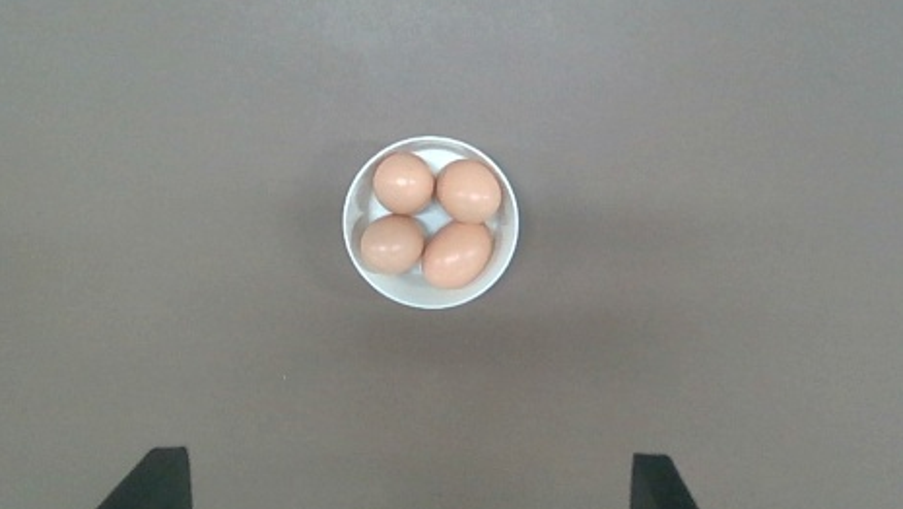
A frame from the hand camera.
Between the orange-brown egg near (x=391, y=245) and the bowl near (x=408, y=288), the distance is 4 centimeters.
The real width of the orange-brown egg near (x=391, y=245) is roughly 4 centimeters.
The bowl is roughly 12 centimeters across.
